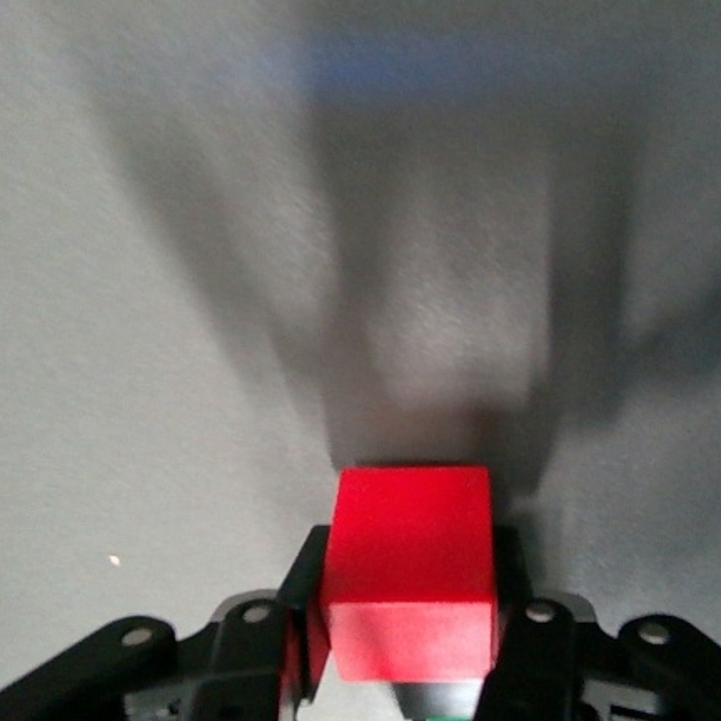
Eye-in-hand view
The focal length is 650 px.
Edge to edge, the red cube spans 3.3 cm.
